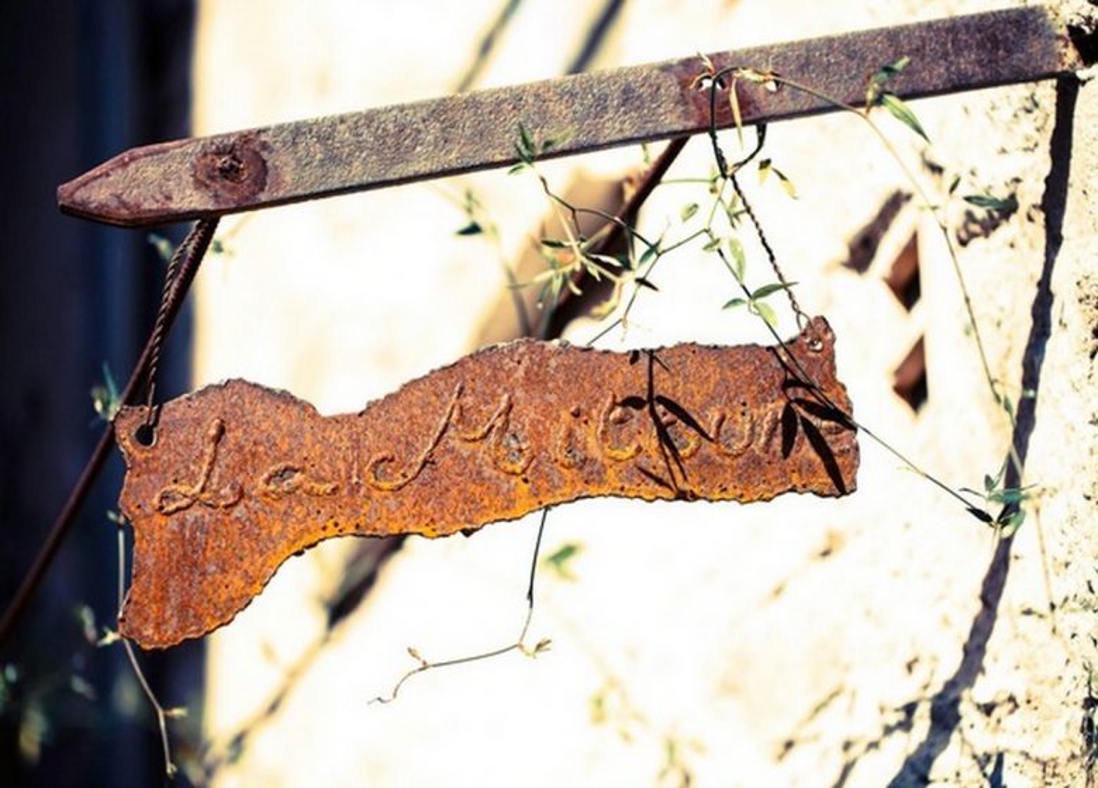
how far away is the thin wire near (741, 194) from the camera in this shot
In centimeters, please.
121.5 cm.
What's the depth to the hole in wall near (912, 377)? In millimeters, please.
1482 mm.
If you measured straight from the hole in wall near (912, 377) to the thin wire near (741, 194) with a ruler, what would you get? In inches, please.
12.4 in.
